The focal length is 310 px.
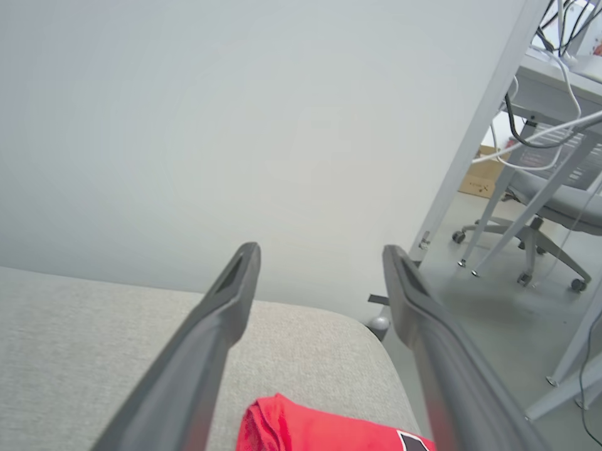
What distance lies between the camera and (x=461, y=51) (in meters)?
0.395

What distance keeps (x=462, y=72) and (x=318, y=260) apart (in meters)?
0.376

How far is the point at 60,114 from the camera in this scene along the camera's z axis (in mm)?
451

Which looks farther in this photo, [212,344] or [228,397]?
[228,397]

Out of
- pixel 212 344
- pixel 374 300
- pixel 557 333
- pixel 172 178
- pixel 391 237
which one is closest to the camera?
pixel 212 344

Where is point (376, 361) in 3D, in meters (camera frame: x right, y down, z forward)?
(0.096, 0.175, 0.390)

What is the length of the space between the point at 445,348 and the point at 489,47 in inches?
18.47

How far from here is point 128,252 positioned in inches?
22.62

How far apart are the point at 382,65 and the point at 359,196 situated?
0.647 feet

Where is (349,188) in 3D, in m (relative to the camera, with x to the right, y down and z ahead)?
(0.079, -0.060, 0.504)

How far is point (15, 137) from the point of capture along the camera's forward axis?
0.469 metres

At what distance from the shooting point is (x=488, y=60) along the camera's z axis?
1.315 feet

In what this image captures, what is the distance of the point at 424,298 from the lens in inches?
3.20

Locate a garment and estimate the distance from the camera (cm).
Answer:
(311, 429), 24.4 cm

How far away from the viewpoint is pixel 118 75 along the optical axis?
0.422m

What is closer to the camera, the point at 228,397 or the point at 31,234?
the point at 228,397

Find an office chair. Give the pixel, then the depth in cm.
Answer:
(562, 213), 121.9 cm

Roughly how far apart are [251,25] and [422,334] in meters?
0.431

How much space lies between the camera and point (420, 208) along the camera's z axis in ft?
1.707
